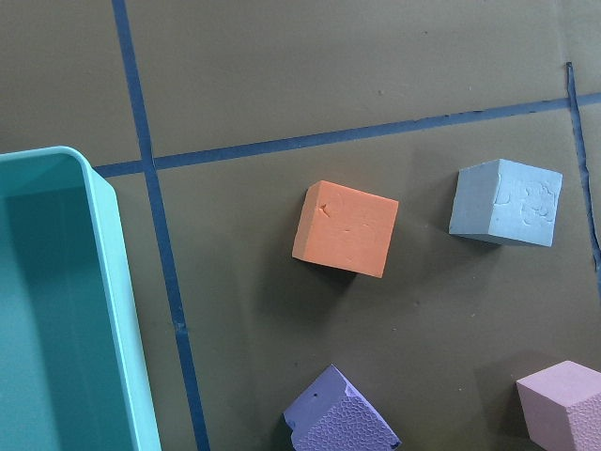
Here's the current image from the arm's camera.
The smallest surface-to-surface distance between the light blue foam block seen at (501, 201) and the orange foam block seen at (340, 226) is 75 millimeters.
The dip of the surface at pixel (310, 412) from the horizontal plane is 89 degrees.
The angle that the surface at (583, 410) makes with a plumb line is 85 degrees.
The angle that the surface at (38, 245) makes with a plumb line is 90 degrees.
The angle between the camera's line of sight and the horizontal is 79 degrees.
